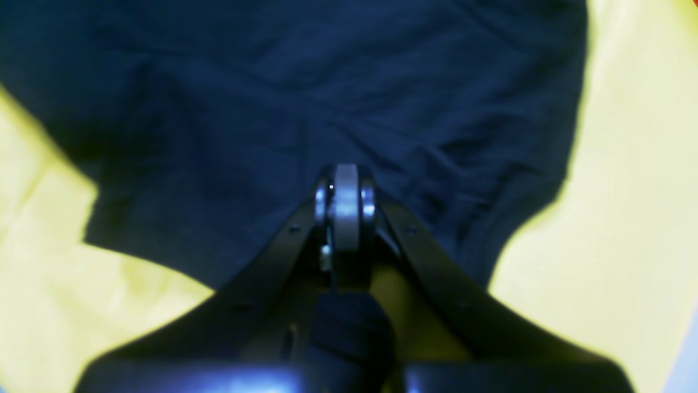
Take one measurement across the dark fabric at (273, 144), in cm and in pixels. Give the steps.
Actual size ≈ 37.7 cm
Edge pixels: (58, 144), (570, 144)
Size in the image = 570 - 58 = 512 px
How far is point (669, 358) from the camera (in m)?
0.260
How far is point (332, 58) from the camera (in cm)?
22.1
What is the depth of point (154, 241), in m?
0.182
